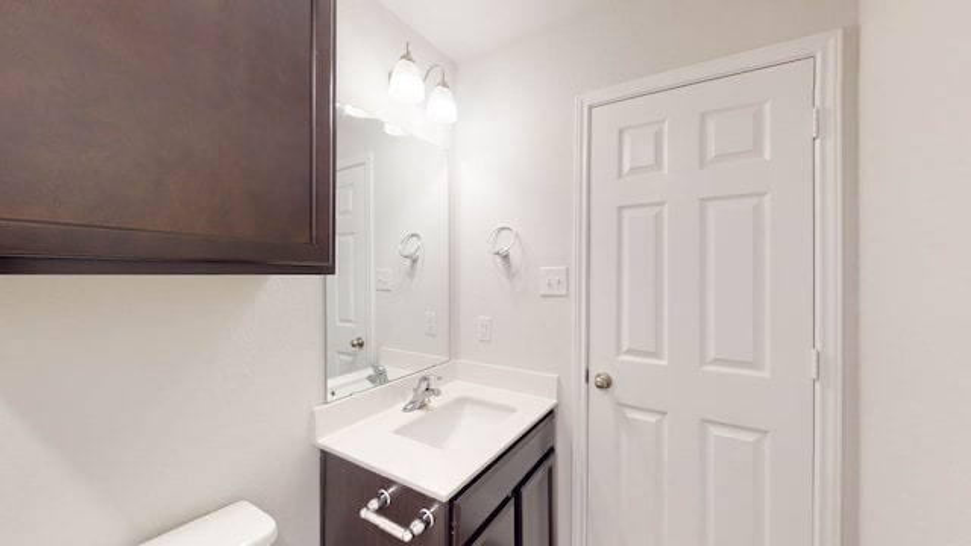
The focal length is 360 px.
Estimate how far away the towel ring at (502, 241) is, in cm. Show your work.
Endpoints: (502, 225), (502, 257)
Actual span: about 15.0 cm
Span in the image = 257 - 225 = 32 px
Distance from the camera = focal length * actual span / span in the image = 360 * 15.0 / 32 = 168.8 cm
